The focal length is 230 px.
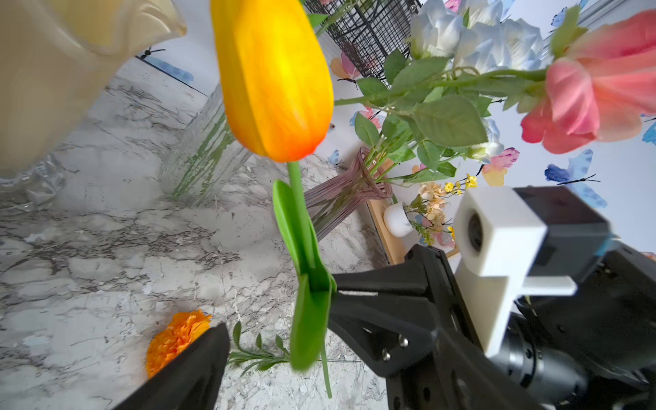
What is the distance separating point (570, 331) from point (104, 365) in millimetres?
363

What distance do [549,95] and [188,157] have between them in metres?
0.34

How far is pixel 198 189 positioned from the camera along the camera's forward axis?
303 mm

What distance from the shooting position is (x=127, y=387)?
0.713 feet

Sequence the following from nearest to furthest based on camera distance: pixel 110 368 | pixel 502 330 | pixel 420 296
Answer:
pixel 502 330 < pixel 420 296 < pixel 110 368

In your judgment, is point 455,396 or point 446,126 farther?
point 446,126

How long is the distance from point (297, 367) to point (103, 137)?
373 mm

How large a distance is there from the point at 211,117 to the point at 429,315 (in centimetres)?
26.9

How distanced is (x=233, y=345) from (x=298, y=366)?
0.28 meters

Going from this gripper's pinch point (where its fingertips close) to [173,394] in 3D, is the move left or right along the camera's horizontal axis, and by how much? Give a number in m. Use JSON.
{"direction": "left", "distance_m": 0.046}

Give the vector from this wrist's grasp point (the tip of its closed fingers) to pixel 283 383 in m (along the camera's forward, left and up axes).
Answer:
(0.238, 0.070, -0.187)

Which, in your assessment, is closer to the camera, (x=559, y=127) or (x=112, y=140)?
(x=559, y=127)

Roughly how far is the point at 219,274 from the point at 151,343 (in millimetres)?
104

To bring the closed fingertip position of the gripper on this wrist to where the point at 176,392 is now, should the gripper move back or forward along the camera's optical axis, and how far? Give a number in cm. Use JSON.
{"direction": "back", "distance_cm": 2.7}

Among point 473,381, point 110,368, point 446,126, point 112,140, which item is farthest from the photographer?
point 112,140

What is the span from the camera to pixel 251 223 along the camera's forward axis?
41.6 centimetres

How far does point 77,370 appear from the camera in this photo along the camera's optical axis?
19.9cm

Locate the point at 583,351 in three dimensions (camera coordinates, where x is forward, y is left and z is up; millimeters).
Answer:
(125, -137, -73)

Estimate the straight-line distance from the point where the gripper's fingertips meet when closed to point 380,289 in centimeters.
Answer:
5.2

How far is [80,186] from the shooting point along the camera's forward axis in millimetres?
253

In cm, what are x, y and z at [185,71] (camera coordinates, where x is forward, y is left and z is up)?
(44.0, 27.9, 24.6)

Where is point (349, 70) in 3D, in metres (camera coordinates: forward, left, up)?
(0.542, -0.042, 0.307)

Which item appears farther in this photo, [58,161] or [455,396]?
[58,161]

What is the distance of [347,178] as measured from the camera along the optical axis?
14.66 inches

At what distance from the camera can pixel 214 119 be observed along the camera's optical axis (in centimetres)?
25.0

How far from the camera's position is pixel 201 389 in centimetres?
8.1

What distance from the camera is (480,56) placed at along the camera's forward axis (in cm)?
26.2
